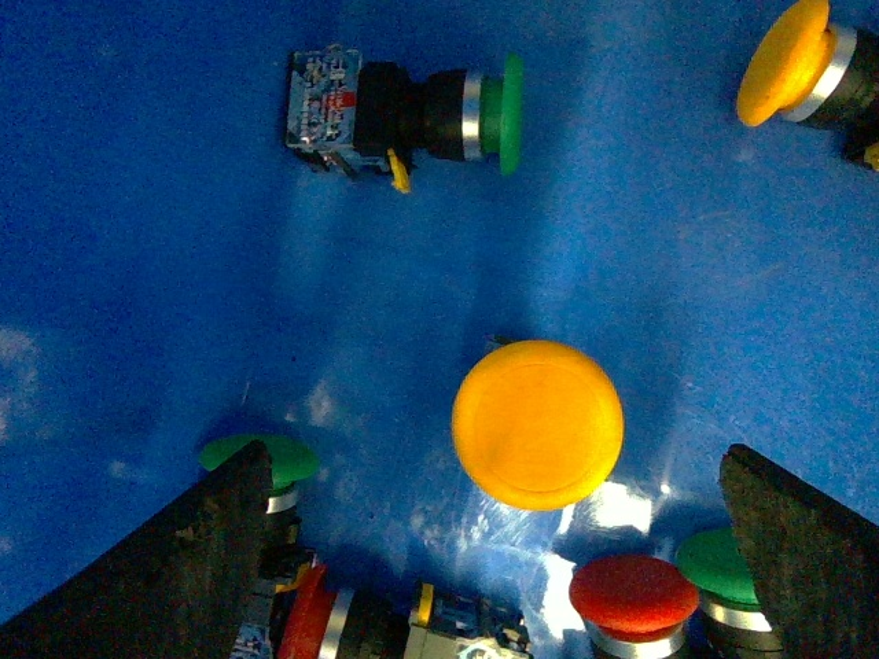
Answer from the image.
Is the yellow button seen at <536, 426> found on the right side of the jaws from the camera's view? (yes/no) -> Yes.
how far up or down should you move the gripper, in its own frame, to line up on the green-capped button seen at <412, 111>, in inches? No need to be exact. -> 2in up.
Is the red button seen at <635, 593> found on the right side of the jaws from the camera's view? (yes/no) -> Yes.
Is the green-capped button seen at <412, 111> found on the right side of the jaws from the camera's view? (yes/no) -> No.
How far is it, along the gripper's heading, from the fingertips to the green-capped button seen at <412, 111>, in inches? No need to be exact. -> 4in.
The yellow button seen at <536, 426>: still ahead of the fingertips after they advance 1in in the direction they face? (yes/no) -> No.
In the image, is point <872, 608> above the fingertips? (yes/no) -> No.
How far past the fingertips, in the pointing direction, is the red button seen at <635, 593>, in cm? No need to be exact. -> 2cm.
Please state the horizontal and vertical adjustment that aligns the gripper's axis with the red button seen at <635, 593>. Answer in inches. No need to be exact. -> 2in right / 3in down.
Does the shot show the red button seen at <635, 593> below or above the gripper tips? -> Below.
